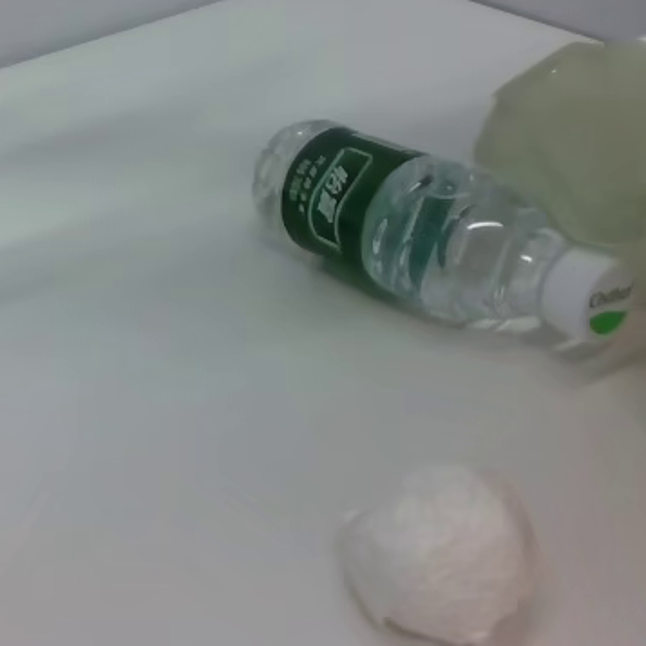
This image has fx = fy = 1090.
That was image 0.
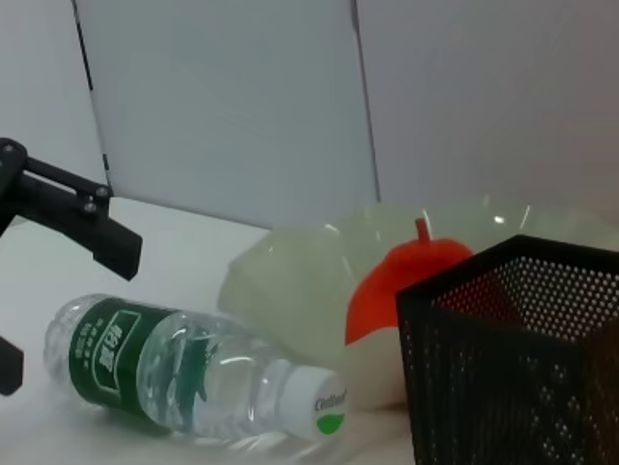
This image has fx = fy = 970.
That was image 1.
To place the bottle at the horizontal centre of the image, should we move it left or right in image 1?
right
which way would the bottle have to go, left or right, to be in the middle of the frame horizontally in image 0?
left
